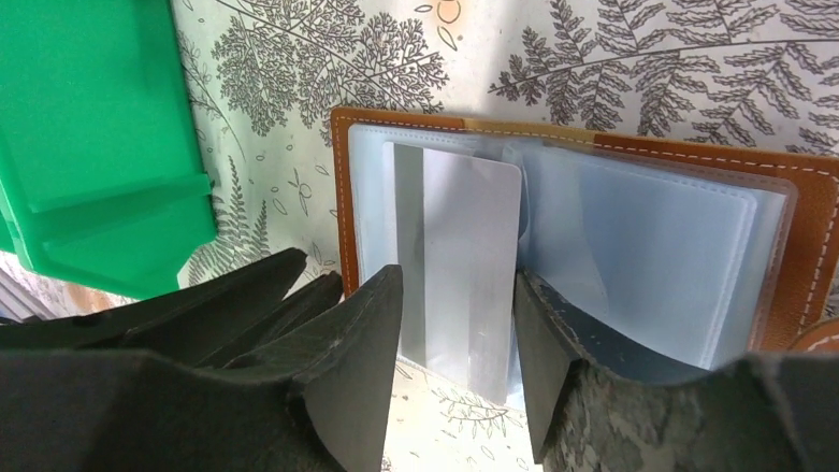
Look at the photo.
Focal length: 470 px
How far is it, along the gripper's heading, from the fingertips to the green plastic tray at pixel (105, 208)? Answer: about 4.1 centimeters
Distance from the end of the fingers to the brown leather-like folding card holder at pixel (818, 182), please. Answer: about 9.8 centimeters
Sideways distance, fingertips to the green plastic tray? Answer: 14.2 centimeters to the left
